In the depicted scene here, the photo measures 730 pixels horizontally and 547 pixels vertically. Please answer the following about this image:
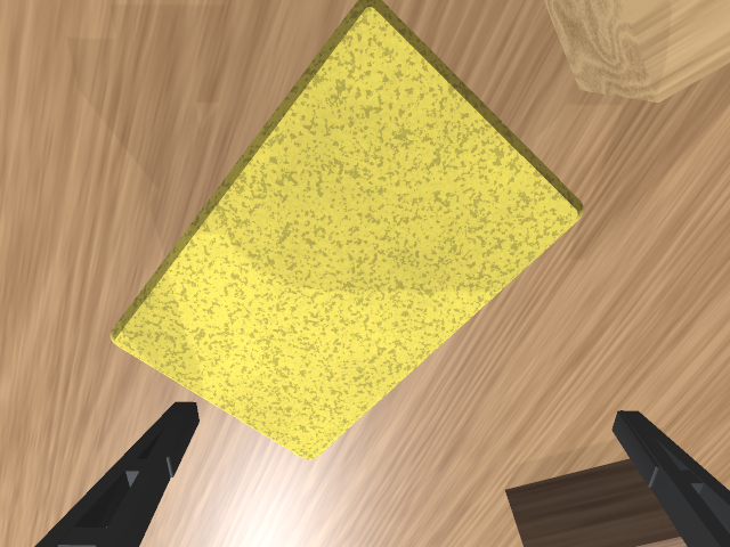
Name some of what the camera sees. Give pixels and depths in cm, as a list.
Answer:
- sponge (347,239): 10.1 cm
- block (592,511): 17.0 cm

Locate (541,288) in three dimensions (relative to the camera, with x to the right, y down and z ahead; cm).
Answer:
(5.7, 0.5, 15.1)

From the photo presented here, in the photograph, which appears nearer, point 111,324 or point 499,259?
point 499,259

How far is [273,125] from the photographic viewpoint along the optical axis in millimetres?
91

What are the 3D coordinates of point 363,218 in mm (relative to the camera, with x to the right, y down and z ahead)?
(0, -12, 99)

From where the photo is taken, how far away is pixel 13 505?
19.1 cm

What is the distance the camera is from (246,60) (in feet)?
0.402

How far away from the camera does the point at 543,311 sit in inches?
6.09

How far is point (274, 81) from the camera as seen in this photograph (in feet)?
0.409

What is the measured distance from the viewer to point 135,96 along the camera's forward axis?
4.96 inches

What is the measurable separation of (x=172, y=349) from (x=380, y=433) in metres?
0.092

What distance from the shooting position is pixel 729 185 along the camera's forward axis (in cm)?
13.7

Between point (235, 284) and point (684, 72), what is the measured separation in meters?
0.100

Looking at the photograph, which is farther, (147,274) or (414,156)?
(147,274)

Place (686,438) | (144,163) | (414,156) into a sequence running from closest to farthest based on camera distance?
(414,156) < (144,163) < (686,438)

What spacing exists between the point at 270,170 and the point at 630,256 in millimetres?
115

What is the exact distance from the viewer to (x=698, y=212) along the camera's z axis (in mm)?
141

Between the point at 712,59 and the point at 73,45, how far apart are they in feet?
0.476
